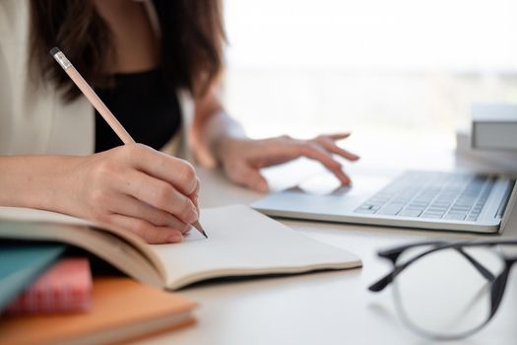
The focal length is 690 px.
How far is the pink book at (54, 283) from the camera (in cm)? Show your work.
Endpoints: (8, 305), (90, 301)
Real size: about 5.1 cm
Apparent size = sqrt((90 - 8)^2 + (305 - 301)^2) = 82 px
Depth = focal length * real size / apparent size = 690 * 5.1 / 82 = 42.9 cm
